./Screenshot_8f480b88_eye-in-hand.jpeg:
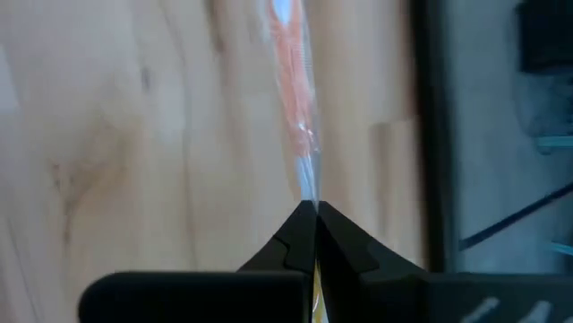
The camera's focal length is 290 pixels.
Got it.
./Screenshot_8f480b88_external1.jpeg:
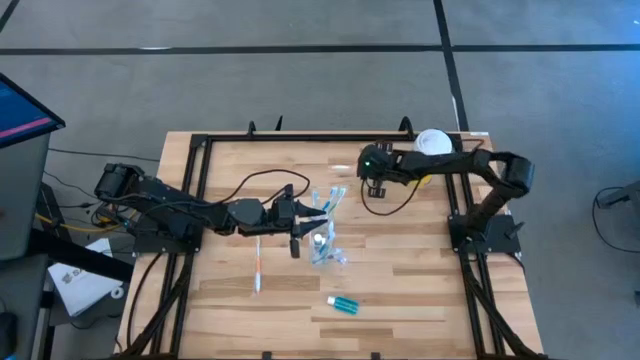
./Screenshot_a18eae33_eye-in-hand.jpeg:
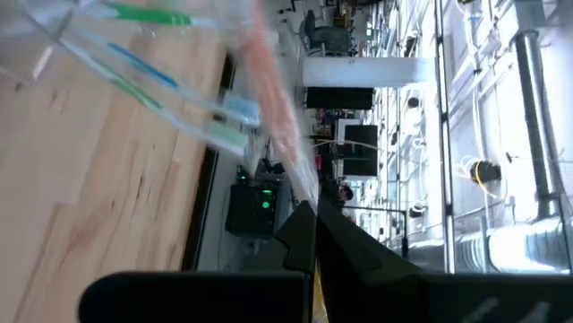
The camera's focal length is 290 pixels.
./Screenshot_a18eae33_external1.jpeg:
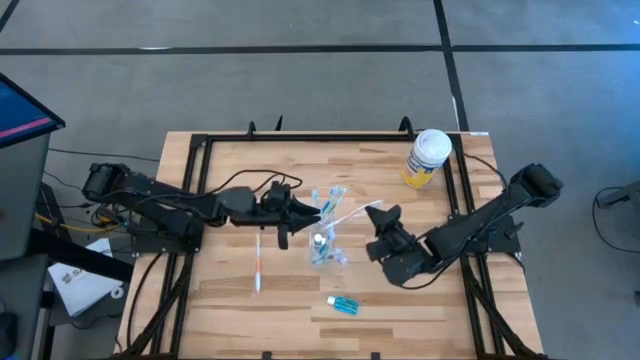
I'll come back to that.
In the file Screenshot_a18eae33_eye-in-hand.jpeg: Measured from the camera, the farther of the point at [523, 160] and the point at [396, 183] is the point at [396, 183].
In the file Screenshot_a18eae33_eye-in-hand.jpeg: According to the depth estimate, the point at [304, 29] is 4.40 m from the camera.
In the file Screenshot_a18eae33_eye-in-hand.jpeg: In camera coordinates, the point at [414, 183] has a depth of 4.16 m.
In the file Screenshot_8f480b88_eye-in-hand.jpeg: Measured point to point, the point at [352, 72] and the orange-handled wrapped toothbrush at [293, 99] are 0.05 m apart.
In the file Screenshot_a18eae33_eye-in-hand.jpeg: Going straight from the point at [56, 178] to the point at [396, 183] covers 4.38 m.
